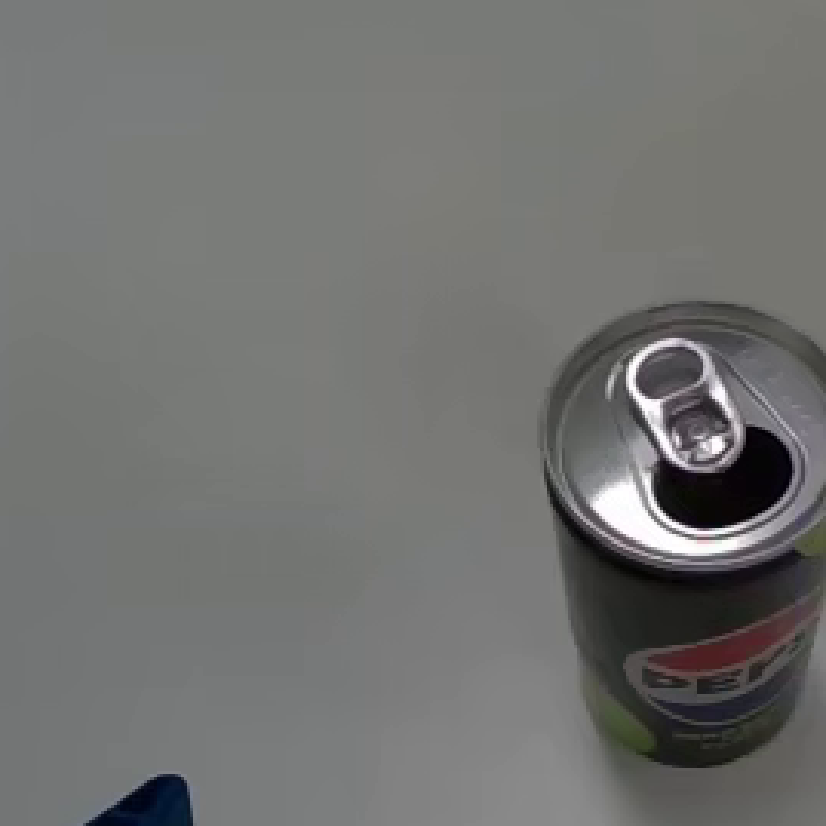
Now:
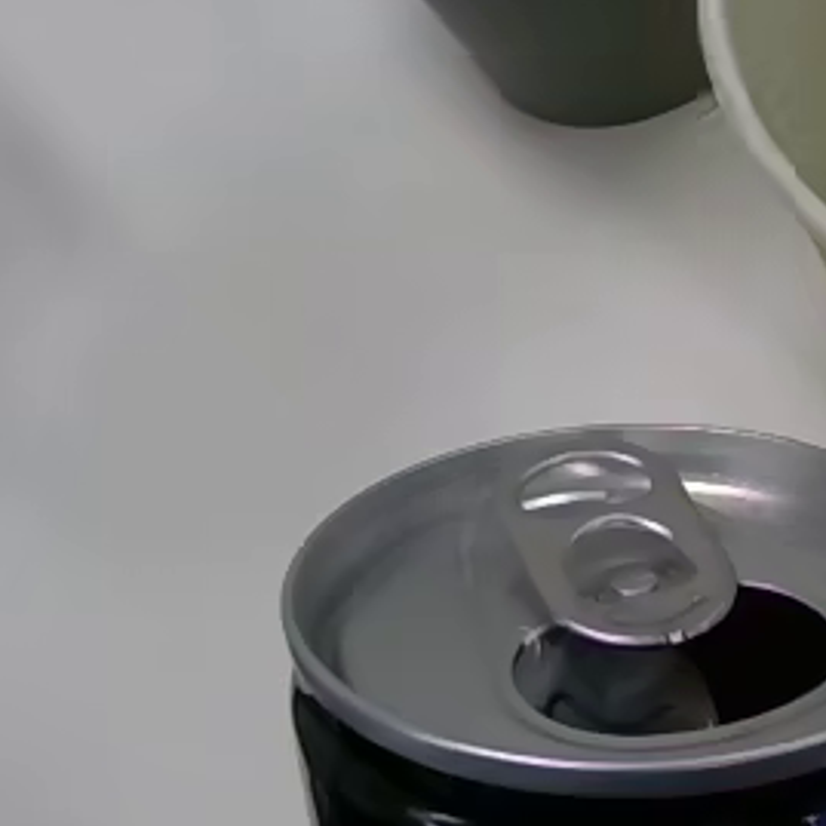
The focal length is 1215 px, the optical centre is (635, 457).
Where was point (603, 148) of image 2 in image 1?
out of view
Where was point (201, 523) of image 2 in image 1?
[164, 13]
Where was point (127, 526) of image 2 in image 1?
[64, 0]
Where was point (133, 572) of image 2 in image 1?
[56, 42]
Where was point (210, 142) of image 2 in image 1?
out of view
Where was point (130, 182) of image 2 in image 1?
out of view
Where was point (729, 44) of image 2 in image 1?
out of view
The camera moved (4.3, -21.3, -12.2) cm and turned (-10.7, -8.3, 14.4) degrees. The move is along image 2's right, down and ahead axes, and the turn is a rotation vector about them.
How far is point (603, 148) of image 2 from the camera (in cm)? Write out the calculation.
Match in image 1: out of view, so can't triangulate
Estimated depth ≈ 52.6 cm
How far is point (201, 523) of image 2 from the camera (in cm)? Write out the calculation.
Match in image 1: (164, 13)
Lens distortion: small
With the camera's turn undone = (164, 13) rotated by (10.7, 8.3, -14.4) degrees = (202, -114)
Shift in y = -114 - 523 = -637 px
Pixels from centre = -114 - 457 = -571 px
Depth = (focal length * move down - pixels from centre * move ahead) / shift = (1215 * (-21.3) - (-571) * (-12.2)) / (-637) = (-25879.5 - 6966.2) / (-637) = -32845.7 / (-637) = 51.6 cm
